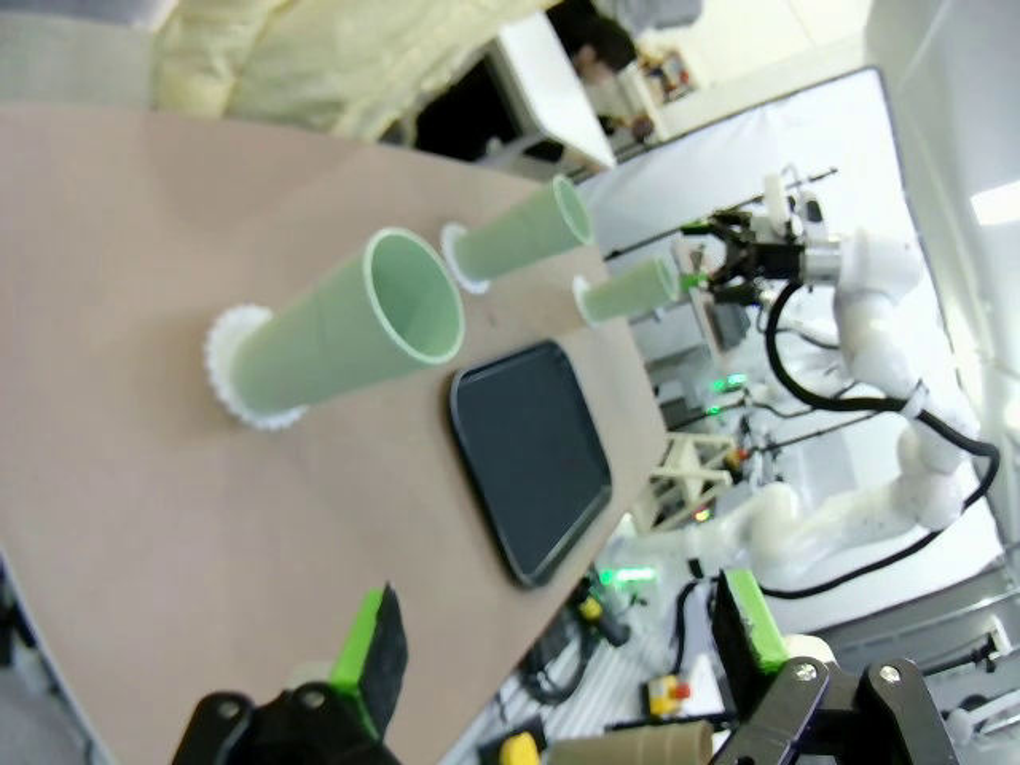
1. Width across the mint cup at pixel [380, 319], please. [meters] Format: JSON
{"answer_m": 0.071}
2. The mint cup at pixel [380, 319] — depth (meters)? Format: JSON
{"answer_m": 0.309}
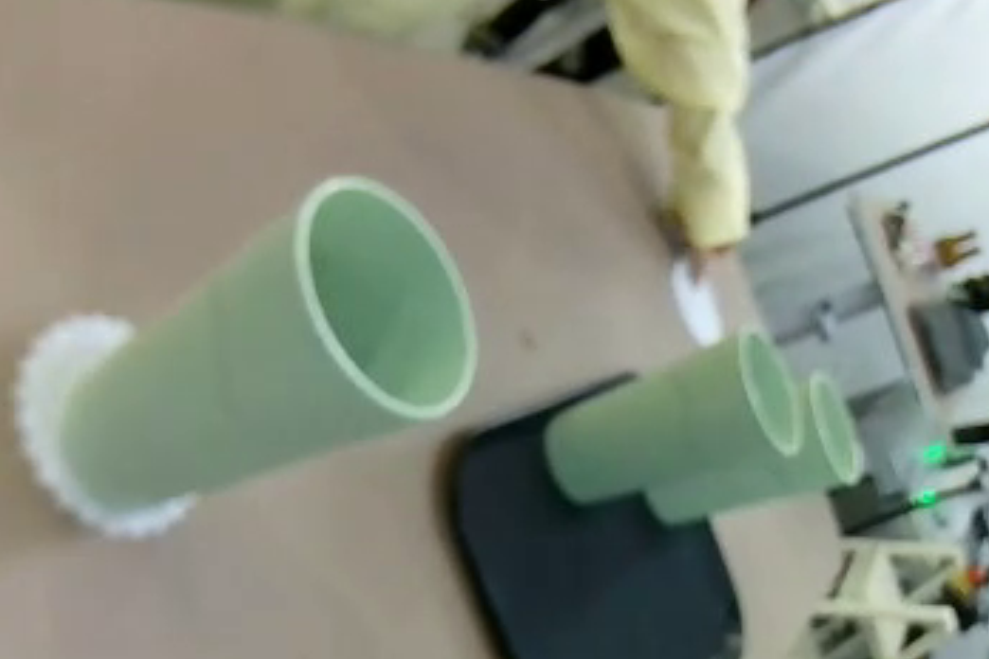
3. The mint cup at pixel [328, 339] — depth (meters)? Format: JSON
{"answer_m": 0.311}
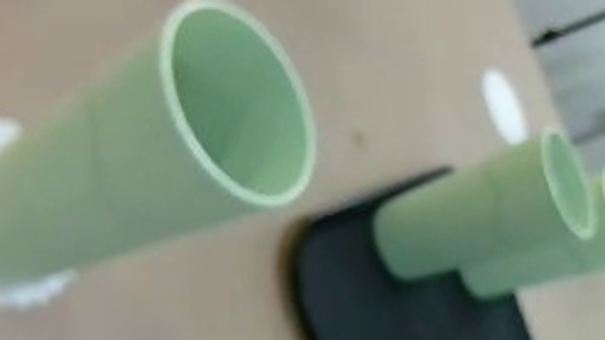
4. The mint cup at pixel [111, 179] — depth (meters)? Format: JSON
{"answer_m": 0.333}
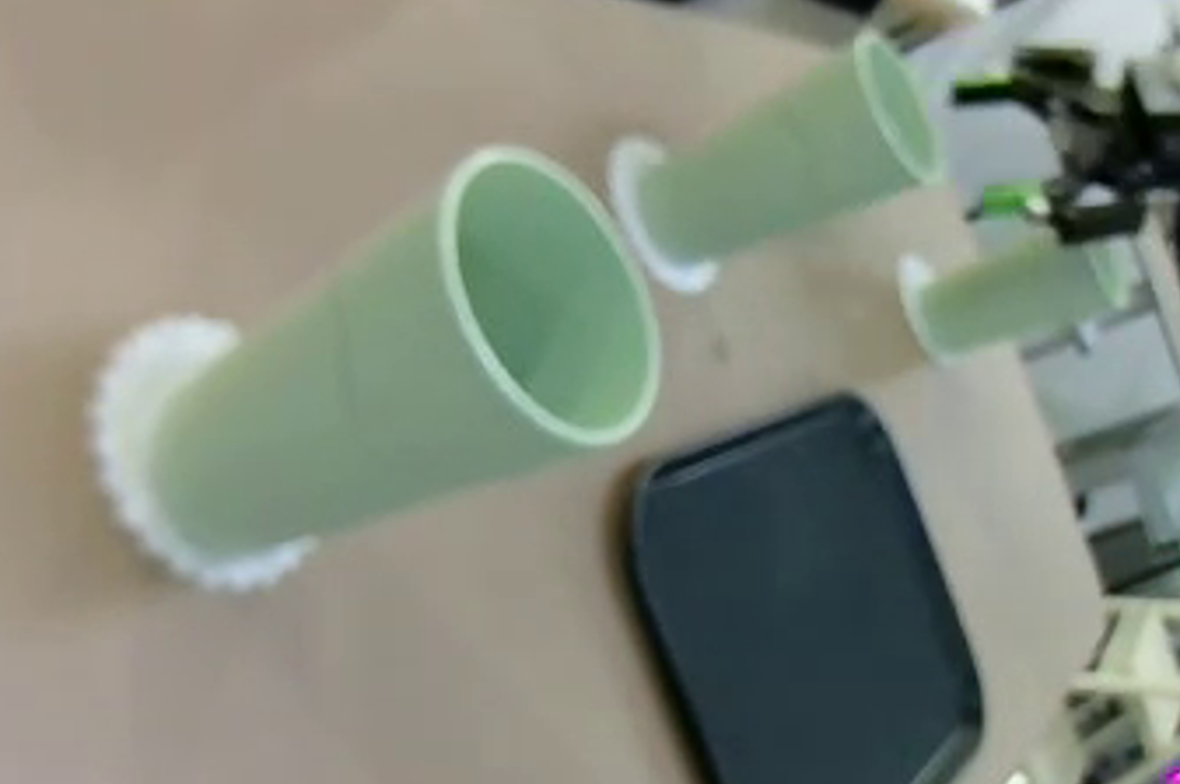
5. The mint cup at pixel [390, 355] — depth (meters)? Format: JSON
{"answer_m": 0.323}
